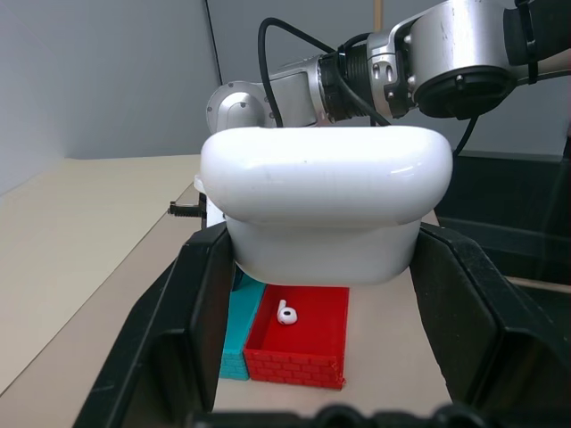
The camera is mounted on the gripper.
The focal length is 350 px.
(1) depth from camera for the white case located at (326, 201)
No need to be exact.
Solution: About 7 cm
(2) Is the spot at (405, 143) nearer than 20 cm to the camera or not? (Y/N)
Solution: Y
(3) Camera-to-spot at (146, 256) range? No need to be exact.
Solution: About 43 cm
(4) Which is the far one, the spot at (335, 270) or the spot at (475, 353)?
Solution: The spot at (335, 270)
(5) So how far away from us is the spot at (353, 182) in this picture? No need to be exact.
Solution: About 7 cm
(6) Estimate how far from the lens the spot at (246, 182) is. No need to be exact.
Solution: About 7 cm
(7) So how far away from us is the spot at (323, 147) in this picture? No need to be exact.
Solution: About 7 cm
